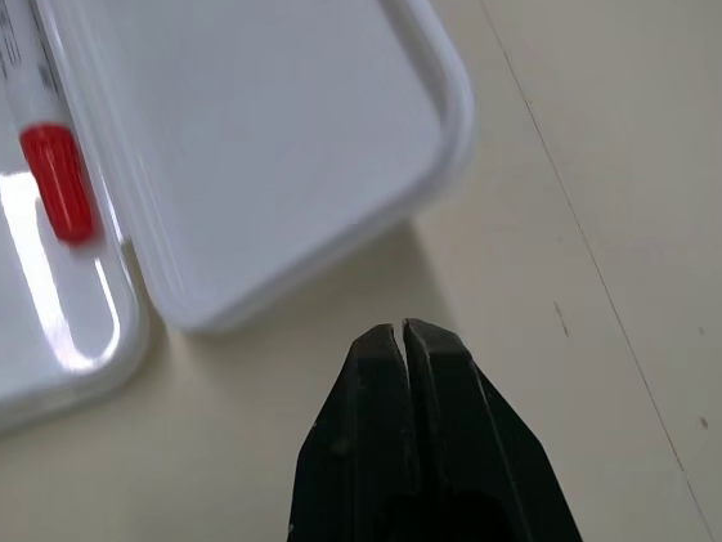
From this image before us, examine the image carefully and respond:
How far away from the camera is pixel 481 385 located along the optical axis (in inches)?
2.85

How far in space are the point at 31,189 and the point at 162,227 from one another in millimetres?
40

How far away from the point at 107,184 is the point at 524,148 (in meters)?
0.15

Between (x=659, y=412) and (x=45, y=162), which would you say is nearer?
(x=45, y=162)

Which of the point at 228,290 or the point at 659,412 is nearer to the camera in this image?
the point at 228,290

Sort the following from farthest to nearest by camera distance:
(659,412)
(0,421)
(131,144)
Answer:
1. (659,412)
2. (131,144)
3. (0,421)

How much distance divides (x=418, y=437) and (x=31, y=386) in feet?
0.34

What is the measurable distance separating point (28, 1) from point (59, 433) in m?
0.13

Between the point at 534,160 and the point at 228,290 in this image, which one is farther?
the point at 534,160

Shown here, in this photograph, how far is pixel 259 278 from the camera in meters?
0.12

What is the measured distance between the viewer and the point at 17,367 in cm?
12.2

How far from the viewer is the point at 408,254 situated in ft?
0.53

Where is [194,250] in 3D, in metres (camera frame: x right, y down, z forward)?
(-0.043, -0.005, 0.130)

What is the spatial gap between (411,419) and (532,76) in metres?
0.19

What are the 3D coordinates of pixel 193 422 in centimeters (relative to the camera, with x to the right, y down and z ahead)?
(-4.3, 3.9, 12.9)

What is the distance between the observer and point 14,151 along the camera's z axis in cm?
14.1

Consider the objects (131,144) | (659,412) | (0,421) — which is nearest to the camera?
(0,421)

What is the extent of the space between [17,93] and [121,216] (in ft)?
0.15

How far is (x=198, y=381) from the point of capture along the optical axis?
13.3cm

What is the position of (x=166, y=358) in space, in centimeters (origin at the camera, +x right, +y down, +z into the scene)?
(-5.2, 2.3, 13.3)

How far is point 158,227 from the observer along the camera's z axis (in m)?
0.14

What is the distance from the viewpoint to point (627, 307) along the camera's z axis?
0.619 feet

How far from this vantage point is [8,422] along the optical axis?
117mm
